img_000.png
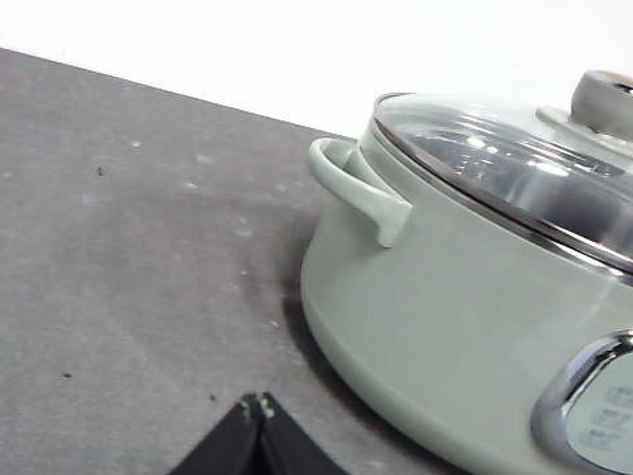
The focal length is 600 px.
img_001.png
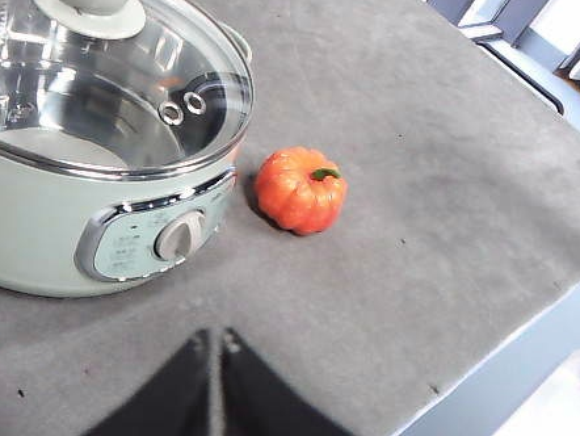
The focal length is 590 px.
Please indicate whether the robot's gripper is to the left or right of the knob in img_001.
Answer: Right.
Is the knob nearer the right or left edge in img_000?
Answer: Right.
